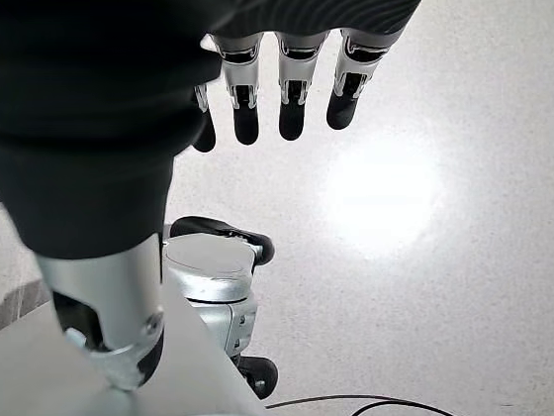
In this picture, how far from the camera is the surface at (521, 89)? About 624 mm from the camera.
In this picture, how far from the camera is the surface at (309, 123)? About 613 mm from the camera.
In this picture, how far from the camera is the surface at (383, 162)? About 613 mm from the camera.
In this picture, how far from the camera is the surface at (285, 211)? About 595 mm from the camera.
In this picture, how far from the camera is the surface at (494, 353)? About 587 mm from the camera.
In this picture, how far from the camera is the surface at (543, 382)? About 585 mm from the camera.
